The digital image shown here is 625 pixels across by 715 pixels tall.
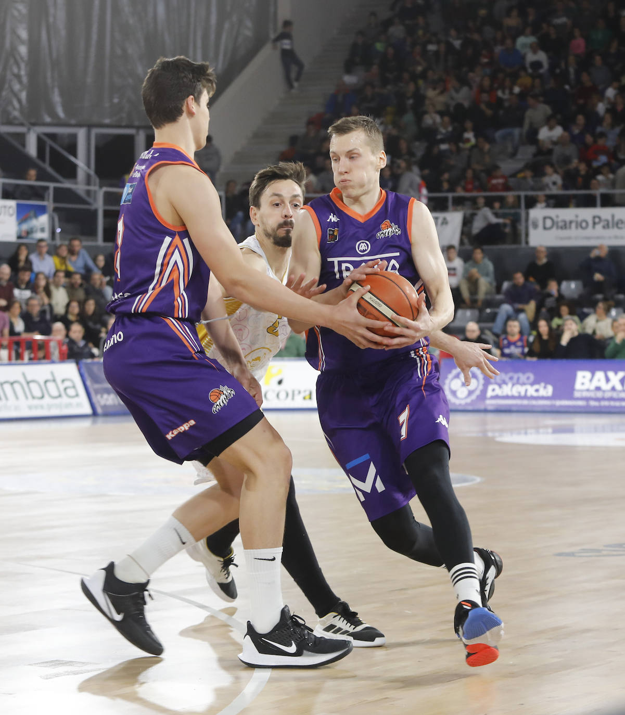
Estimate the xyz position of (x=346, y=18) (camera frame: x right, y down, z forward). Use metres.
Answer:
(0.95, -9.32, 30.77)

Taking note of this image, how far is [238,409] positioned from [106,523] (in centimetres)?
390

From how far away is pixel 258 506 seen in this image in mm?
4277

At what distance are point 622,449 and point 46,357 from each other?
9.80 metres

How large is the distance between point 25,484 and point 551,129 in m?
17.2

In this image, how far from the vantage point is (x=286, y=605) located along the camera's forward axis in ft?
14.5

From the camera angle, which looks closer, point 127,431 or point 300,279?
point 300,279

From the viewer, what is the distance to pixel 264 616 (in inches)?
171

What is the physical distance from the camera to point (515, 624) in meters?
4.86

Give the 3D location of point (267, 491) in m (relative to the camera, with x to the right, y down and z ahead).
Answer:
(-0.17, 0.51, 4.26)

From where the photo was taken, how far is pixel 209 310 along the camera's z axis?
4.81 metres

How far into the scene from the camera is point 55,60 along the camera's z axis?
2427cm

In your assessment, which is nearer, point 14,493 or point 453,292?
point 14,493

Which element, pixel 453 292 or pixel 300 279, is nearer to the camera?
pixel 300 279

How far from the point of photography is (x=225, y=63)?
2719 cm

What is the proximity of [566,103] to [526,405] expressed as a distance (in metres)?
9.21

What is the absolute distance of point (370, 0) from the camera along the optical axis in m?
31.0

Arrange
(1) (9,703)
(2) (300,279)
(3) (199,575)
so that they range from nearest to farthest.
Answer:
1. (1) (9,703)
2. (2) (300,279)
3. (3) (199,575)

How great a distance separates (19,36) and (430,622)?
21.5m

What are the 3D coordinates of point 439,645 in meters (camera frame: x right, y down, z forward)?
(0.52, 1.18, 4.57)

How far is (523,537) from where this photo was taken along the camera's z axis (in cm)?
707

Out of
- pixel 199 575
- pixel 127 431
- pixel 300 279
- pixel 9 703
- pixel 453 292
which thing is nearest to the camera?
pixel 9 703

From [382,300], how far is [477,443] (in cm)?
931
